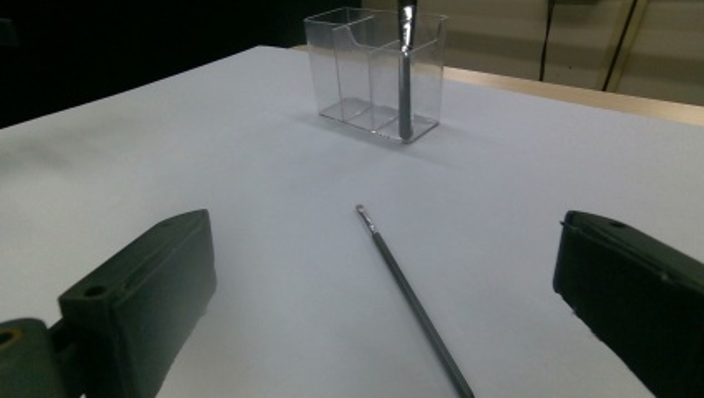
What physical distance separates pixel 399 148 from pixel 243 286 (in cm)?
18.7

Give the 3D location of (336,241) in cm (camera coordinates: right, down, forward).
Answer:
(-1.0, 2.9, 24.2)

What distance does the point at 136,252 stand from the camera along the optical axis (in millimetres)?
69

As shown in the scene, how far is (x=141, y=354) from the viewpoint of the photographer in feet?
0.202

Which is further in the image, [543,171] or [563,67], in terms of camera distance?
[563,67]

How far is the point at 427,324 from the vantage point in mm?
185

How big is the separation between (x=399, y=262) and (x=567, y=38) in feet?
4.539

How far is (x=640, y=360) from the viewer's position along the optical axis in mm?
67

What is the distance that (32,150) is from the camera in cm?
40.1

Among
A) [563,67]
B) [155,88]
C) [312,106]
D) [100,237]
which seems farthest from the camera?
[563,67]

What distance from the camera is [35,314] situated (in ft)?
0.705

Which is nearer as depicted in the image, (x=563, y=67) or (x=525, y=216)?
(x=525, y=216)

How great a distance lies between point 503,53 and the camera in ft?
4.567

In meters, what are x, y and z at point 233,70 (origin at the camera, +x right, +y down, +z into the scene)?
(-0.188, -0.203, 0.570)

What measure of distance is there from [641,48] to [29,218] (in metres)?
1.543

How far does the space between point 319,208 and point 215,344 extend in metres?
0.118

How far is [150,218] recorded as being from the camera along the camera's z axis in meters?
0.281

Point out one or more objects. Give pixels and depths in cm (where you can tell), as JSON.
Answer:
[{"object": "thin dark brush", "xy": [410, 299], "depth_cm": 19.7}, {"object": "clear plastic organiser box", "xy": [374, 73]}]
